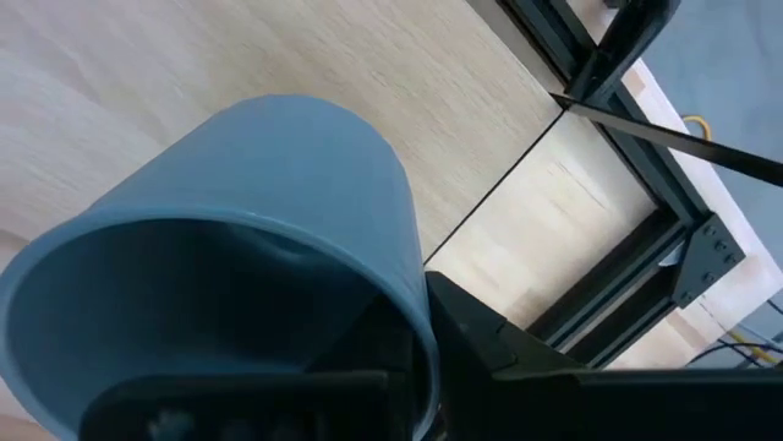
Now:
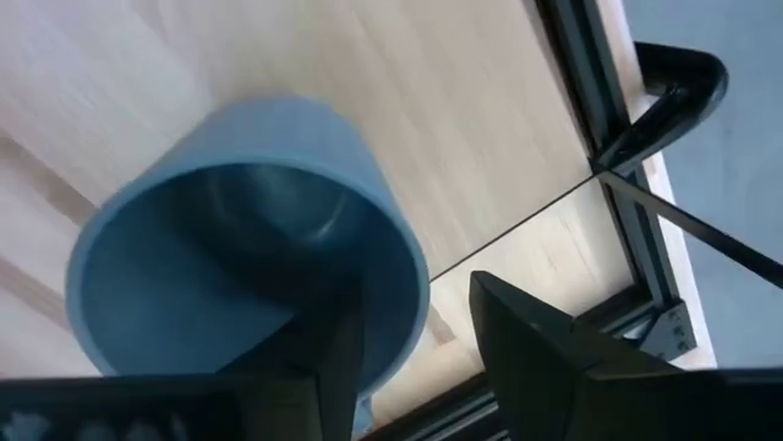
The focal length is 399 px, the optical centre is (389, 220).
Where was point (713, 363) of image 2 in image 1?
[776, 268]
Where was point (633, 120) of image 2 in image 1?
[597, 41]
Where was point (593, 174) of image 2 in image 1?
[564, 109]
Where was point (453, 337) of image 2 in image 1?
hidden
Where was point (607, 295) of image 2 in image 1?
[632, 226]
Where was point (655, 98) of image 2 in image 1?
[615, 11]
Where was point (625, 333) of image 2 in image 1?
[660, 261]
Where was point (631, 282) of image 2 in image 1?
[653, 206]
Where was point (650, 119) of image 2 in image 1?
[614, 34]
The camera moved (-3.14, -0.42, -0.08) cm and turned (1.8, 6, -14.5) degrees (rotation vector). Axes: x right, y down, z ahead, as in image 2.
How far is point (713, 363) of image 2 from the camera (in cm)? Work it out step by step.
Same point in image 1: (776, 268)
Lens distortion: small
Corrected for the turn = (776, 268) rotated by (-1.8, -6, 14.5) degrees = (682, 359)
Shift in x = 682 − 713 = -31 px
Pixels from centre = 682 − 389 = 293 px
Depth = (focal length × move right − pixels from centre × move ahead) / shift = (399 × (-3.14) − 293 × (-0.08)) / (-31) = (-1252.86 − (-23.44)) / (-31) = -1229.42 / (-31) = 39.7 cm
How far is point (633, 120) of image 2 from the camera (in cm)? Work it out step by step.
Same point in image 1: (597, 41)
Lens distortion: small
Corrected for the turn = (597, 41) rotated by (-1.8, -6, 14.5) degrees = (578, 113)
Shift in x = 578 − 633 = -55 px
Pixels from centre = 578 − 389 = 189 px
Depth = (focal length × move right − pixels from centre × move ahead) / shift = (399 × (-3.14) − 189 × (-0.08)) / (-55) = (-1252.86 − (-15.12)) / (-55) = -1237.74 / (-55) = 22.5 cm
